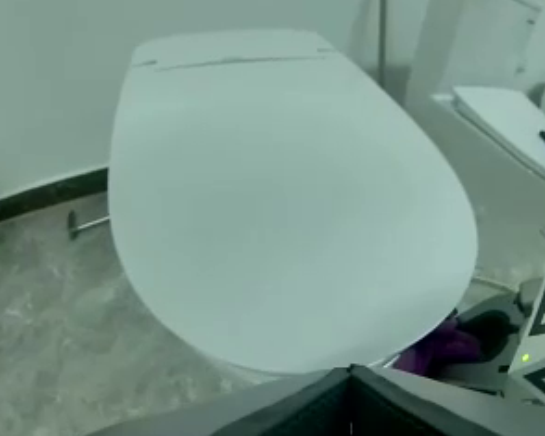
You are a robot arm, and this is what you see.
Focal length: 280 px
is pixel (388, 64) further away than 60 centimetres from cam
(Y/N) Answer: Y
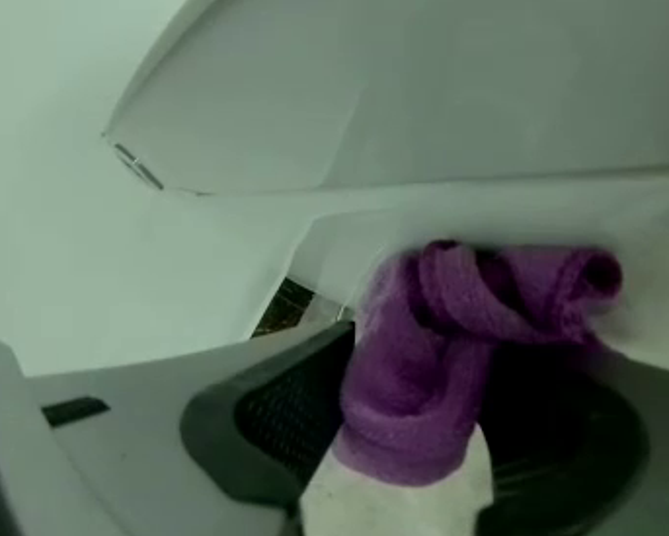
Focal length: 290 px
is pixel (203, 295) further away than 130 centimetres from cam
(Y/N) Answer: N
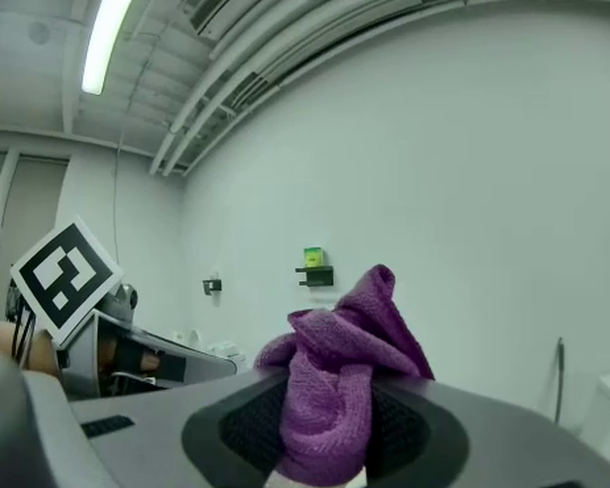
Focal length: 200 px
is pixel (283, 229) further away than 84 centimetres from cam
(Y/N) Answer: Y
